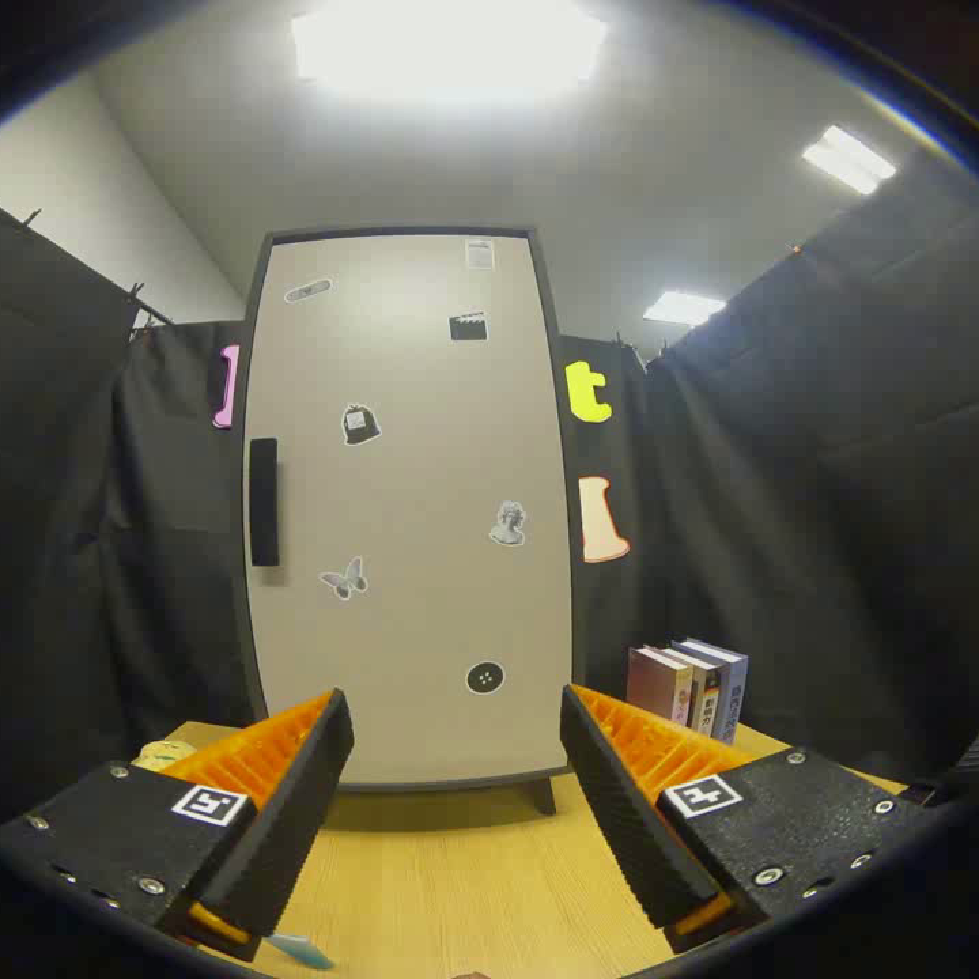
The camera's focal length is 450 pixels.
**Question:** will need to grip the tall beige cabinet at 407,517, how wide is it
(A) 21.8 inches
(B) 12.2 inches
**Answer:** (B)

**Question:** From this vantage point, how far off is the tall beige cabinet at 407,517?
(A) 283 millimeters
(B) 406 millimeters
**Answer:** (B)

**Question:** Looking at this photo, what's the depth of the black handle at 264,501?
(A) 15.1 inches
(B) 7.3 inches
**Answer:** (A)

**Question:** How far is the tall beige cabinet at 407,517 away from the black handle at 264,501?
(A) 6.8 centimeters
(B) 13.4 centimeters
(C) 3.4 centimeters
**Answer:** (B)

